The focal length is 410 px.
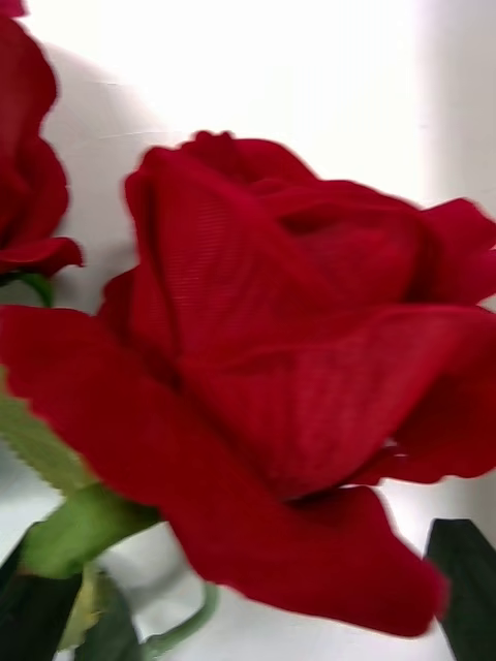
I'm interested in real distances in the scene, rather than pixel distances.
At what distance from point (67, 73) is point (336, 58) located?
0.235ft

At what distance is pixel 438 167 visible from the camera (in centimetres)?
11.1

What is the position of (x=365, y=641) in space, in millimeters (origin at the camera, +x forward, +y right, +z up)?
(136, 42, -106)

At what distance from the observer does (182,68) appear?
10.7cm

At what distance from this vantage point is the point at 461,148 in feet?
0.36

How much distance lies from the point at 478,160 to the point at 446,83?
0.02 m

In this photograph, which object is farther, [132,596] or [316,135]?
[132,596]

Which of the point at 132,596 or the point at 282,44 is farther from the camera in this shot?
the point at 132,596

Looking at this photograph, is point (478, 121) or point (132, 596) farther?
point (132, 596)

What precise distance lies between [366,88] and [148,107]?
0.06 m

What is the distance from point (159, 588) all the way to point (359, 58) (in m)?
0.17

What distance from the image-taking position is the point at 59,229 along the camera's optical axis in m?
0.11

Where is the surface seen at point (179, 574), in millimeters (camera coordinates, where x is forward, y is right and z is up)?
(131, -21, -79)

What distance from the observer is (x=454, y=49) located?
4.20 inches

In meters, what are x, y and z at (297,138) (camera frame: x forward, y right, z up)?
(0.110, 0.015, 0.053)

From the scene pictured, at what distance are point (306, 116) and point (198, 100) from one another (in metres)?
0.03

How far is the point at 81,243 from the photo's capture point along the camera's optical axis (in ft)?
0.37

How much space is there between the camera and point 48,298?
0.11 meters

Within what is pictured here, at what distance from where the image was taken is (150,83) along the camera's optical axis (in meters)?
0.11

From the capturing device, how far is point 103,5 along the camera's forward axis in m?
0.10

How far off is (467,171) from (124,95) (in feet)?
0.32
